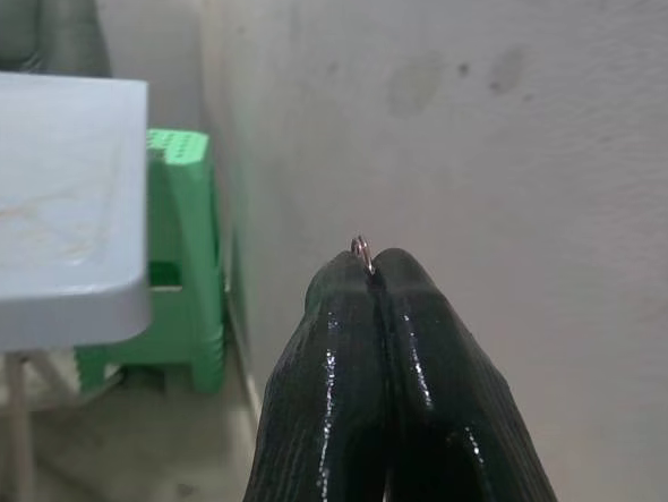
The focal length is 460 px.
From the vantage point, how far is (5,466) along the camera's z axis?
81.8 cm

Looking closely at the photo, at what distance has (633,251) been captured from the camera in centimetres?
19.6

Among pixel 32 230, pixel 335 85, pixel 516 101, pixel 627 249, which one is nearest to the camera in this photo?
pixel 627 249

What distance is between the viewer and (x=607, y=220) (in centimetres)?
20.6

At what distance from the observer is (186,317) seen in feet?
3.130

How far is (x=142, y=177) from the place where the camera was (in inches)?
18.05

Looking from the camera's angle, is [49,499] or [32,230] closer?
[32,230]

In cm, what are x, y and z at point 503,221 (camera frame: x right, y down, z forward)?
(9.8, -1.7, 26.6)

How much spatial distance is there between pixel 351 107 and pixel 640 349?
0.334 meters

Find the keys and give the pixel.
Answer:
[359,248]

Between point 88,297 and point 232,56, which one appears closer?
point 88,297

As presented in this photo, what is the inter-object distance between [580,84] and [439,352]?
203mm

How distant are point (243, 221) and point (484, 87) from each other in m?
0.752

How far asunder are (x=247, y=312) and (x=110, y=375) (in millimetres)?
353

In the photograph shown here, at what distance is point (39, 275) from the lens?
0.903 ft

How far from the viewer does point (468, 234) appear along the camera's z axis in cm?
29.5

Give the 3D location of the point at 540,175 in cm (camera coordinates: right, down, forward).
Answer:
(10.8, -4.0, 23.8)

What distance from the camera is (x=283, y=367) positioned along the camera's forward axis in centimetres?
6.6

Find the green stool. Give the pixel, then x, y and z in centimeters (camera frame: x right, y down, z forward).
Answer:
(177,260), at (-31.2, 1.8, 90.0)
